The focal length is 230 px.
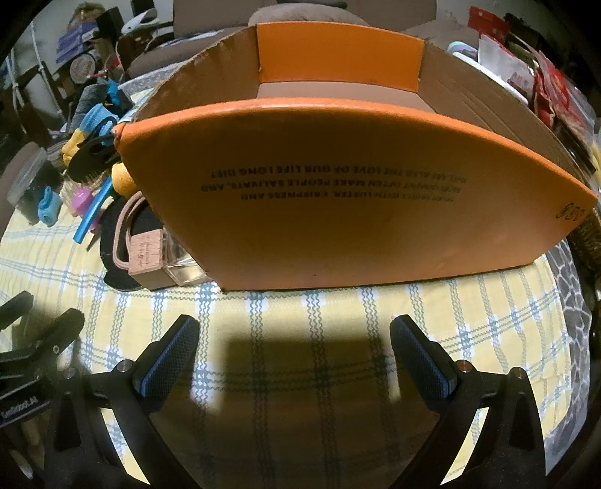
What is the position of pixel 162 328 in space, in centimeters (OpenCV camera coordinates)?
(-7.2, 4.3, 10.6)

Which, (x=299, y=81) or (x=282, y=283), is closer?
(x=282, y=283)

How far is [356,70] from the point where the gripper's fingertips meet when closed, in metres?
0.312

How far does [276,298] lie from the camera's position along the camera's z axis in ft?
0.380

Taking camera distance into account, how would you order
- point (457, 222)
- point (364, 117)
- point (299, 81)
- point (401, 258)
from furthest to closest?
point (299, 81), point (401, 258), point (457, 222), point (364, 117)

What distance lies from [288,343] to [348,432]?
55 mm

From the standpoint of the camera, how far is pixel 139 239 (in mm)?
104

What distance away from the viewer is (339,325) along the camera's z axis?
0.358ft

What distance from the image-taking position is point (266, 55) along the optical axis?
218 millimetres

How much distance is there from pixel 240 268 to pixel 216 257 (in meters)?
0.012

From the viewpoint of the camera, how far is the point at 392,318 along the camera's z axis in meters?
0.110

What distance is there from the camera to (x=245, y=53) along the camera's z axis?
0.160 m

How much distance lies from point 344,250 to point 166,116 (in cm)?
6.7

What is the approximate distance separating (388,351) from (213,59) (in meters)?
0.185

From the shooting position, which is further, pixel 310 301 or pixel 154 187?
pixel 310 301

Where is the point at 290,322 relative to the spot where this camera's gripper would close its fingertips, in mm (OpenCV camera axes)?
(-3, -1, -19)

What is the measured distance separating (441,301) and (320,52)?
30.8 centimetres

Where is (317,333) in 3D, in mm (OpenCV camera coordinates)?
(11, 40, 108)

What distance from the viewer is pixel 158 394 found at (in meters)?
0.062

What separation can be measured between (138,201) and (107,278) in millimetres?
58

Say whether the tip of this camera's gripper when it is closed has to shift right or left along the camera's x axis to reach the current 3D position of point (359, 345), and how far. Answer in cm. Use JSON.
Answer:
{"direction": "right", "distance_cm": 3.1}

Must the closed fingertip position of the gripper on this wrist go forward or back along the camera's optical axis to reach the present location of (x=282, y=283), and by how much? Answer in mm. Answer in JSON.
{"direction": "back", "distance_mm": 22}

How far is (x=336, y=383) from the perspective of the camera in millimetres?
95

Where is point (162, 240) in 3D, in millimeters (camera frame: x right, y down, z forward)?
(-68, -5, 105)

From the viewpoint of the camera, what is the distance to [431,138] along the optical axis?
0.037m

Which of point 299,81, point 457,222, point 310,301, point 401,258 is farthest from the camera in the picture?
point 299,81

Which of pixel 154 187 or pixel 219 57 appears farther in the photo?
pixel 219 57
